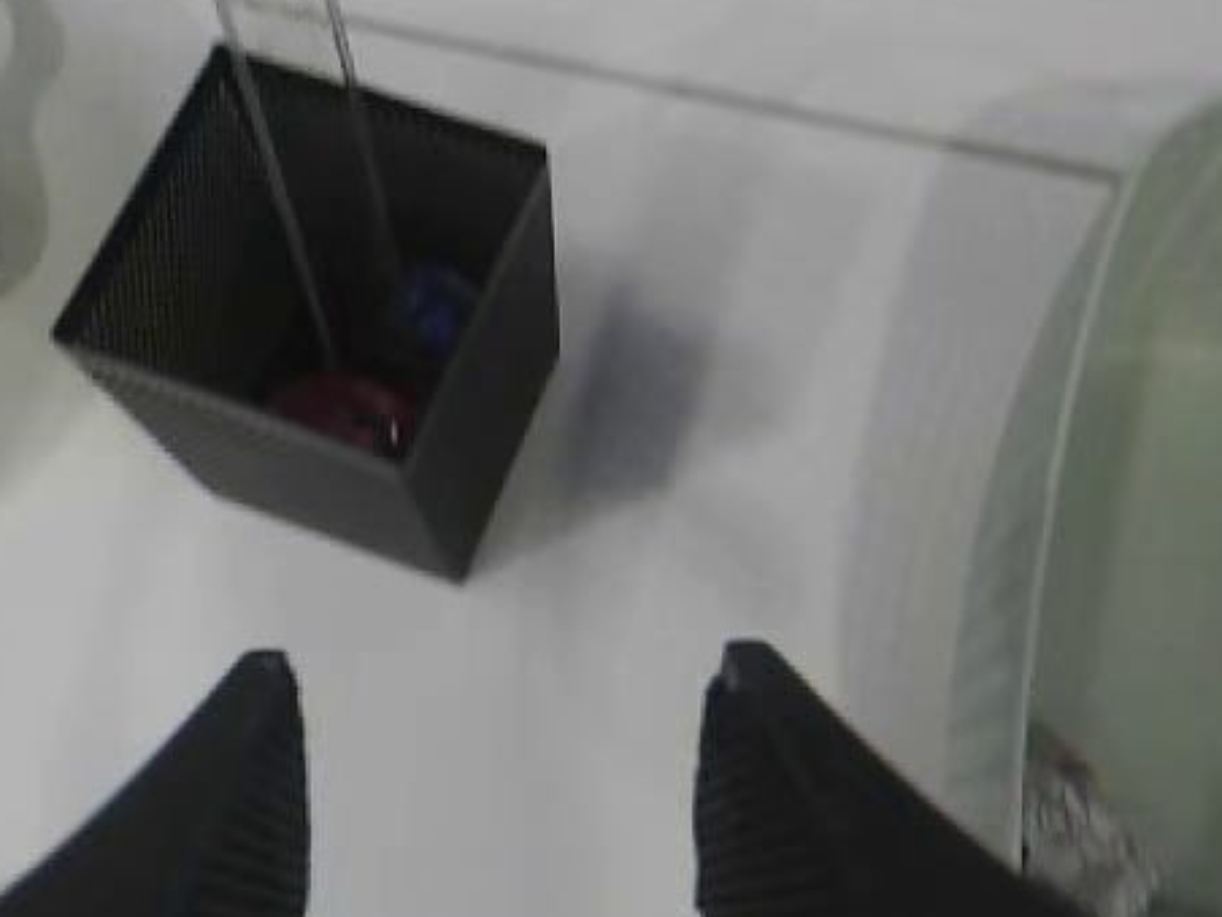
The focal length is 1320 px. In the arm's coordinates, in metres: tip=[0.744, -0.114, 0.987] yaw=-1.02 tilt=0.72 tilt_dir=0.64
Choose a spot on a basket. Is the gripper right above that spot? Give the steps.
Basket: pixel (1220, 566)
Spot straight below the gripper: (545, 754)
Gap right in the picture: about 0.164 m
Gap up in the picture: about 0.042 m
Picture right, in the arm's axes = (cos(yaw), sin(yaw)) = (cos(-1.02), sin(-1.02)) = (0.523, -0.852)
Picture up, in the arm's axes = (-sin(yaw), cos(yaw)) = (0.852, 0.523)
Move = gap right * picture right + gap up * picture up = 0.164 * (0.523, -0.852) + 0.042 * (0.852, 0.523) = (0.122, -0.118) m
New position = tip + move = (0.744, -0.114) + (0.122, -0.118) = (0.866, -0.232) m
Length of the move = sqrt(0.122^2 + (-0.118)^2) = 0.170 m
Lined up (within 0.02 m)? 0.170 >= 0.02, so no
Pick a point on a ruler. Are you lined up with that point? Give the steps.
Ruler: pixel (279, 22)
Spot straight below the gripper: (545, 754)
Gap right in the picture: about -0.046 m
Gap up in the picture: about 0.134 m
Picture right, in the arm's axes = (cos(yaw), sin(yaw)) = (cos(-1.02), sin(-1.02)) = (0.523, -0.852)
Picture up, in the arm's axes = (-sin(yaw), cos(yaw)) = (0.852, 0.523)
Move = gap right * picture right + gap up * picture up = -0.046 * (0.523, -0.852) + 0.134 * (0.852, 0.523) = (0.090, 0.109) m
New position = tip + move = (0.744, -0.114) + (0.090, 0.109) = (0.834, -0.005) m
Length of the move = sqrt(0.090^2 + 0.109^2) = 0.141 m
Lined up (within 0.02 m)? 0.141 >= 0.02, so no
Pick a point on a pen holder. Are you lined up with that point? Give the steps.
Pen holder: pixel (328, 323)
Spot straight below the gripper: (545, 754)
Gap right in the picture: about -0.053 m
Gap up in the picture: about 0.108 m
Picture right, in the arm's axes = (cos(yaw), sin(yaw)) = (cos(-1.02), sin(-1.02)) = (0.523, -0.852)
Picture up, in the arm's axes = (-sin(yaw), cos(yaw)) = (0.852, 0.523)
Move = gap right * picture right + gap up * picture up = -0.053 * (0.523, -0.852) + 0.108 * (0.852, 0.523) = (0.064, 0.102) m
New position = tip + move = (0.744, -0.114) + (0.064, 0.102) = (0.808, -0.012) m
Length of the move = sqrt(0.064^2 + 0.102^2) = 0.120 m
Lined up (within 0.02 m)? 0.120 >= 0.02, so no
